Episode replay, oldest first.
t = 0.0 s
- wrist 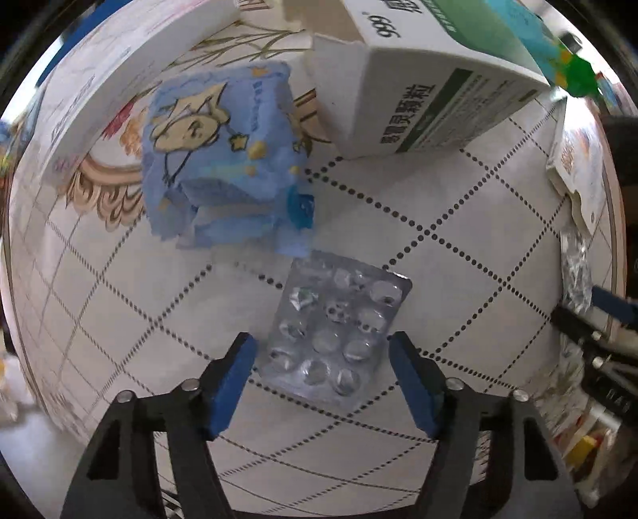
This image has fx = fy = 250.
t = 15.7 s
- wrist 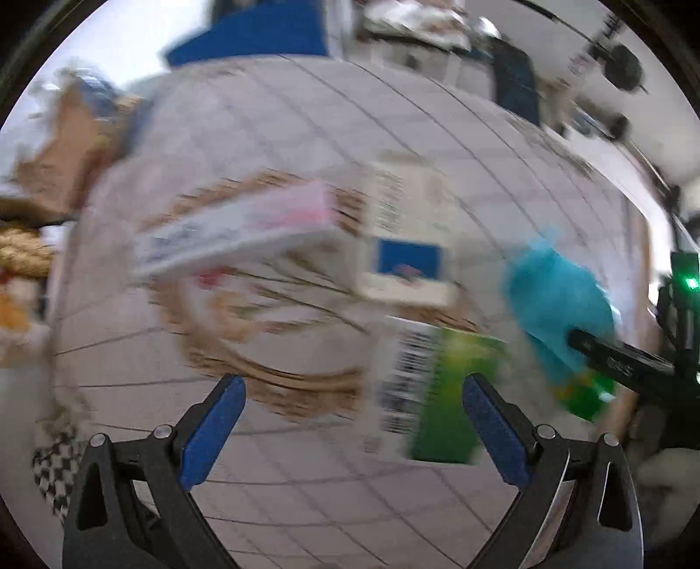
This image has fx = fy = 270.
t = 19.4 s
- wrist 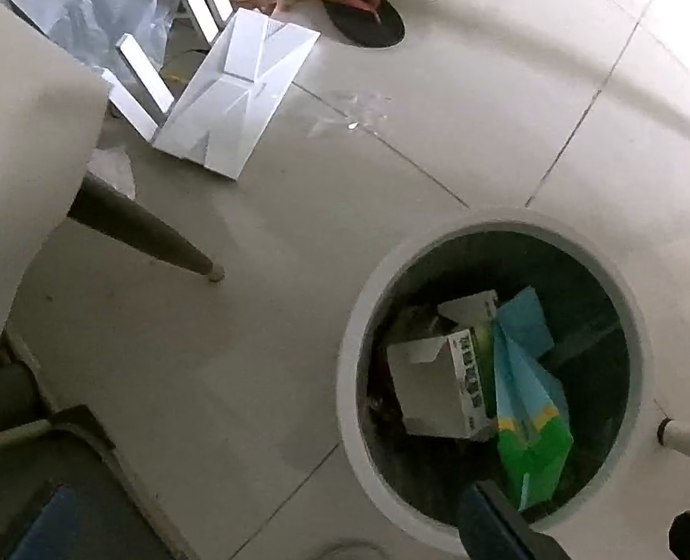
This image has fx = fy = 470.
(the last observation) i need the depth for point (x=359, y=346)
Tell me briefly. The estimated depth of point (x=359, y=346) from the camera is 33.3 centimeters.
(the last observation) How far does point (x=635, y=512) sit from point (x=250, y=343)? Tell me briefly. From point (x=250, y=343) to point (x=635, y=512) it is 64.2 centimeters.
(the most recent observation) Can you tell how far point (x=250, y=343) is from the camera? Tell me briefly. Seen from the camera, point (x=250, y=343) lies at a depth of 58.1 centimeters.
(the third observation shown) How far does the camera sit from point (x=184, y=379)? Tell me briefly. Point (x=184, y=379) has a depth from the camera of 57.3 centimeters.
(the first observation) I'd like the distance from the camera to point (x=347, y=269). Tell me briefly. Point (x=347, y=269) sits 14.1 centimeters from the camera.
